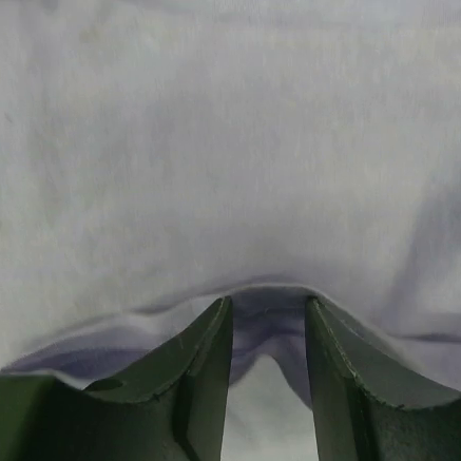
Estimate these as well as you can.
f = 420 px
**Question:** how far left-right is the cloth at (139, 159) relative to the hand
(A) 0.05 metres to the left
(B) 0.05 metres to the right
**Answer:** A

**Question:** Along the gripper's forward direction, how far do the fingertips have left to the cloth?
(A) 0.02 metres
(B) 0.07 metres
(C) 0.04 metres
**Answer:** C

